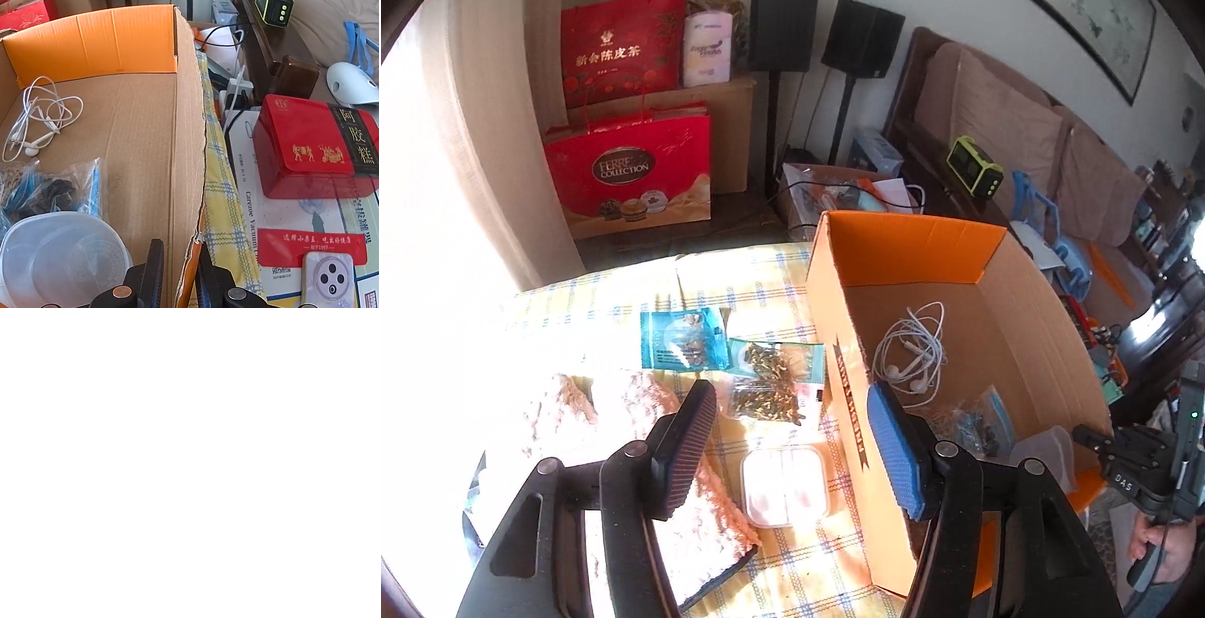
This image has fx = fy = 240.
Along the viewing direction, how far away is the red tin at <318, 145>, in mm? ~252 millimetres
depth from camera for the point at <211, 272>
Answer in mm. ~85 millimetres
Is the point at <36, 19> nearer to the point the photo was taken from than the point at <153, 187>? no
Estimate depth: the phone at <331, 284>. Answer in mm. ~210 millimetres
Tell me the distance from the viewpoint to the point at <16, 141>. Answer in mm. ~219 millimetres
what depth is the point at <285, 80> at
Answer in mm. ~390 millimetres
